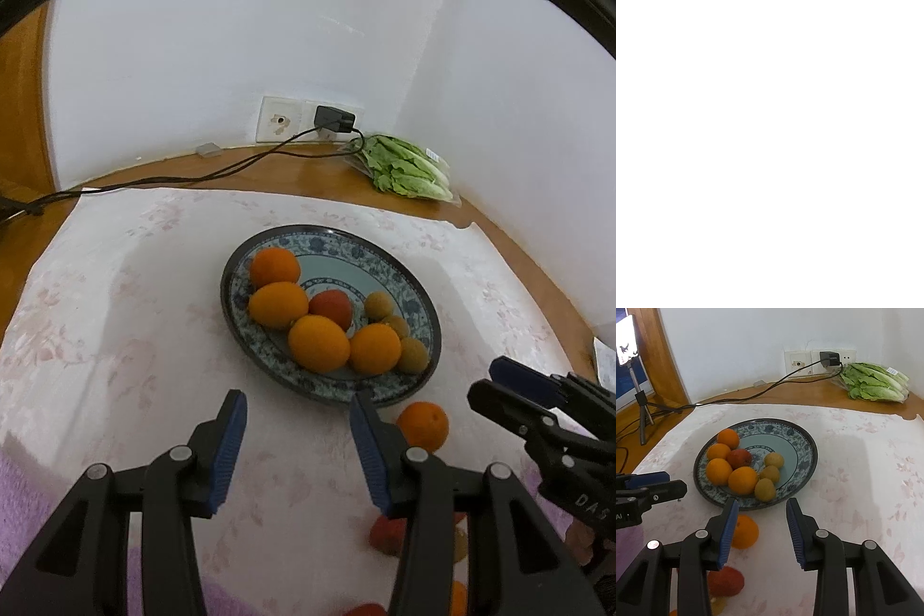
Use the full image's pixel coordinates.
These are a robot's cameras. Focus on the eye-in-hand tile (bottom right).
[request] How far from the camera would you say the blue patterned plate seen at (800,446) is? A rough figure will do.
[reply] Approximately 24 centimeters
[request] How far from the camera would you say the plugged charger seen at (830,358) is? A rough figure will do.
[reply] Approximately 39 centimeters
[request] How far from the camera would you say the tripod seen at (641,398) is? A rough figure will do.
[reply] Approximately 35 centimeters
